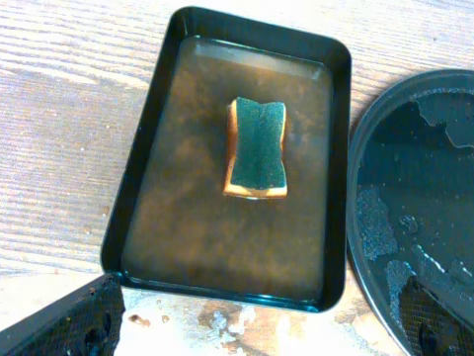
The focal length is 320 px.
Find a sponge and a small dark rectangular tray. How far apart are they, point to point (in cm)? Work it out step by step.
Sponge: pixel (256, 120), depth ≈ 29.7 cm
Small dark rectangular tray: pixel (245, 265), depth ≈ 27.9 cm
Offset across the image ≈ 13.0 cm
Depth offset = 29.7 - 27.9 = 1.8 cm
Total distance = √(offset across the image² + depth offset²) = √(13.0² + 1.8²) = 13.1 cm
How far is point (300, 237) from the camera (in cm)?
29.5
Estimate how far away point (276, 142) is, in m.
0.291
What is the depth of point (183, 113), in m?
0.316
